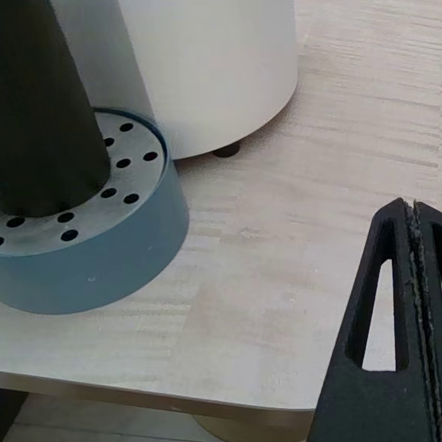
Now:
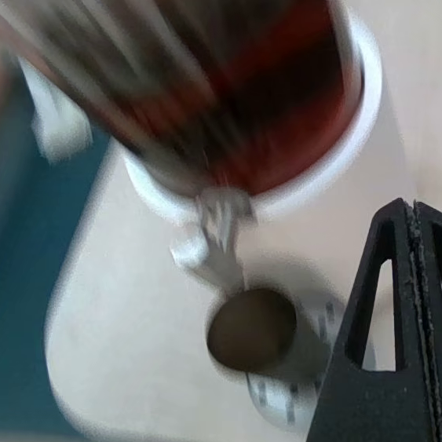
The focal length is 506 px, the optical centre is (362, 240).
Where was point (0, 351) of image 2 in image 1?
out of view
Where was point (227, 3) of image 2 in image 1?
out of view
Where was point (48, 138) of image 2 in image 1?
out of view
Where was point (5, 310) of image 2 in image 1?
out of view
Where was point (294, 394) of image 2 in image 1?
out of view
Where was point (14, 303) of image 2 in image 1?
out of view
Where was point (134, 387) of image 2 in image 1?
out of view
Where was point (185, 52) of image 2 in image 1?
out of view
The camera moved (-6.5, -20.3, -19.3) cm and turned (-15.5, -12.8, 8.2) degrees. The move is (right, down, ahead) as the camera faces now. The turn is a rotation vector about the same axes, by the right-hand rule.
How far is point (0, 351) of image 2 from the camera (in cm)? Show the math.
In image 1: out of view, so can't triangulate
Depth by eye ≈ 106.7 cm
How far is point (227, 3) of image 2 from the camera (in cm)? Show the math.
In image 1: out of view, so can't triangulate
Depth by eye ≈ 22.7 cm
